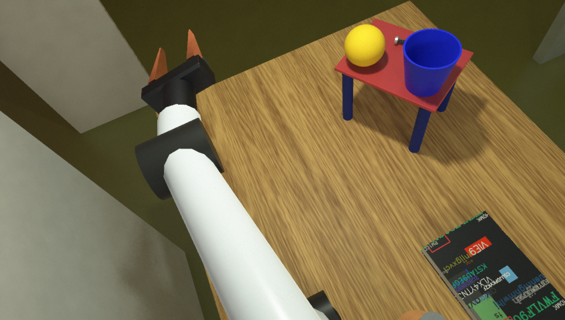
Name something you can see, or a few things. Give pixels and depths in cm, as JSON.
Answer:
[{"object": "cup", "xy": [431, 55], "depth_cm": 64.4}, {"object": "ball", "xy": [364, 45], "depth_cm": 64.1}]

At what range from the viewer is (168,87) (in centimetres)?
52.2

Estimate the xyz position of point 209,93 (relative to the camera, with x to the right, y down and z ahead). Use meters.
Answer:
(-0.181, -0.165, 0.937)

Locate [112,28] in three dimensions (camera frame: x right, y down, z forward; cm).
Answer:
(-76.9, -59.5, 170.7)

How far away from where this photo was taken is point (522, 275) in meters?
0.610

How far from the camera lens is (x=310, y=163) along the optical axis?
797mm

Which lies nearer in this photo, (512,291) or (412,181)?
(512,291)

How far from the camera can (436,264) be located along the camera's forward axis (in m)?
0.638

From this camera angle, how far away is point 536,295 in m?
0.593

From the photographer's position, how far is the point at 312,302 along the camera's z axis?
21.27 inches

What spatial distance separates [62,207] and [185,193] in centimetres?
63.6

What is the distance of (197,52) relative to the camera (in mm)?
587

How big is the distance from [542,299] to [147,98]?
0.676 metres

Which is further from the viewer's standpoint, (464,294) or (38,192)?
(38,192)

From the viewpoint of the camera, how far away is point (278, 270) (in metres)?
0.286

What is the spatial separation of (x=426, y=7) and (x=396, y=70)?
1.795m

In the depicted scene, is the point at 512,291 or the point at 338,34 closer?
the point at 512,291

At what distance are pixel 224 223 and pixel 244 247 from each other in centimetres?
3.3
